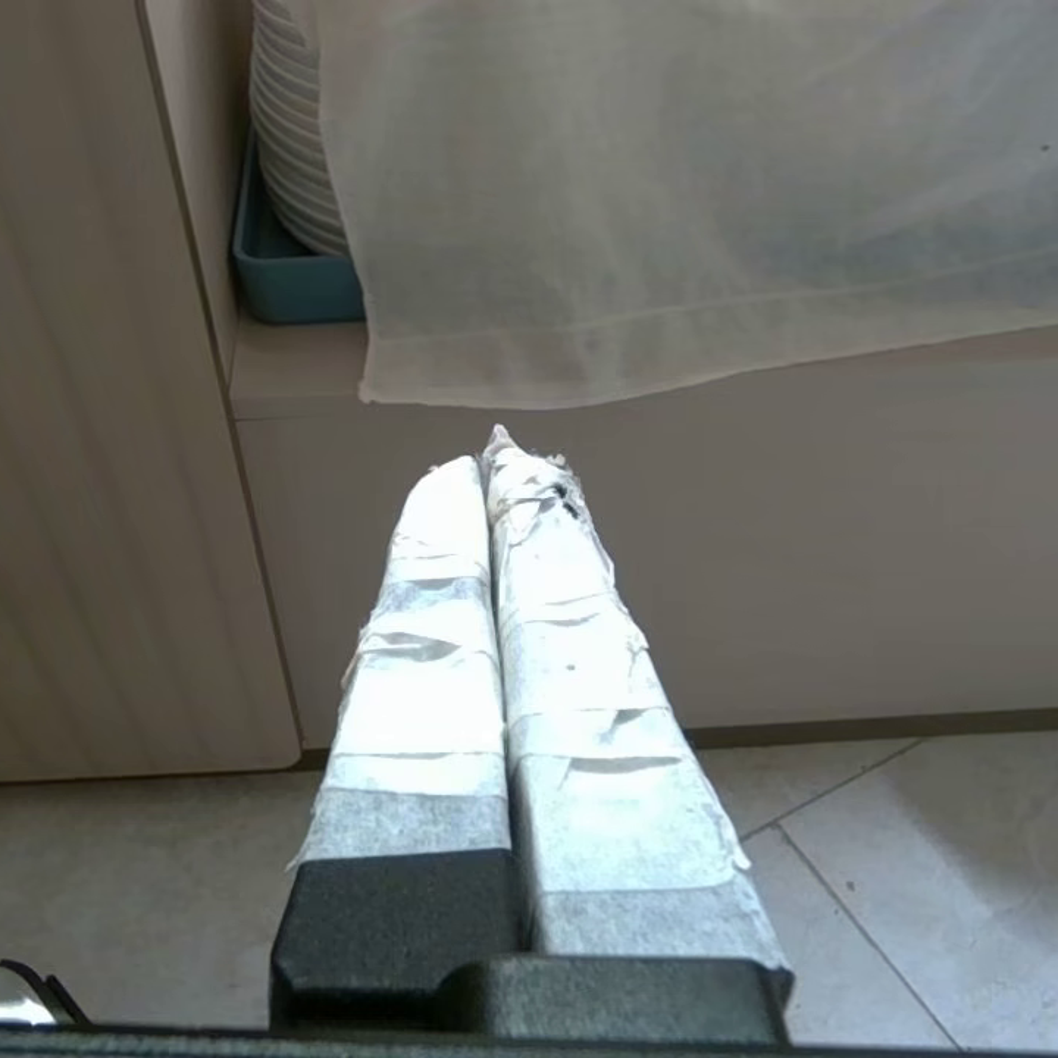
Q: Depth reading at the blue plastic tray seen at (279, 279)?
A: The distance between the lens and the blue plastic tray seen at (279, 279) is 20.0 inches.
